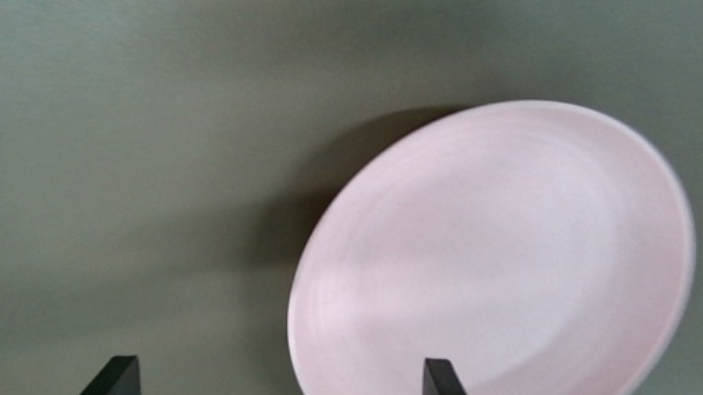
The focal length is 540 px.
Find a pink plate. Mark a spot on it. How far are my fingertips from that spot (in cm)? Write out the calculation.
Where the fingertips would meet: pixel (280, 394), depth ≈ 16.4 cm
Pink plate: pixel (503, 268), depth ≈ 27.6 cm
Forward = object depth − fingertip depth = 27.6 − 16.4 = 11.2 cm
Right of the fingertips ≈ 10.8 cm
Down from the fingertips ≈ -2.3 cm
Total distance = √(forward² + right² + down²) = √(11.2² + 10.8² + (-2.3)²) = 15.7 cm
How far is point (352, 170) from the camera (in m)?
0.256
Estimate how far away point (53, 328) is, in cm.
25.7
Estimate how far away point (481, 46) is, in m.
0.246
